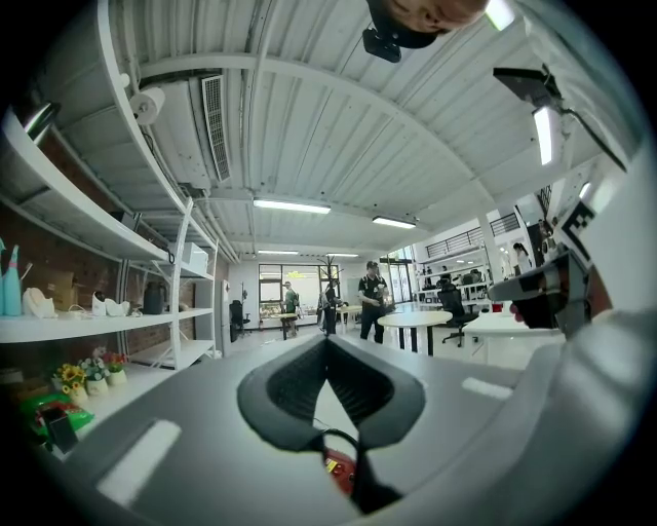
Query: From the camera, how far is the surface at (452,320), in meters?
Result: 2.190
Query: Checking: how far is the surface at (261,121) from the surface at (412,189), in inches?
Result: 100.4
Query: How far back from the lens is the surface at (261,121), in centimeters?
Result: 120.5
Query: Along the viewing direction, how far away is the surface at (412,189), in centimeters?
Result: 245.3
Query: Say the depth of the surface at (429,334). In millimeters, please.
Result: 1700
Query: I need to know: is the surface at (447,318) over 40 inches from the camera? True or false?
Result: True.
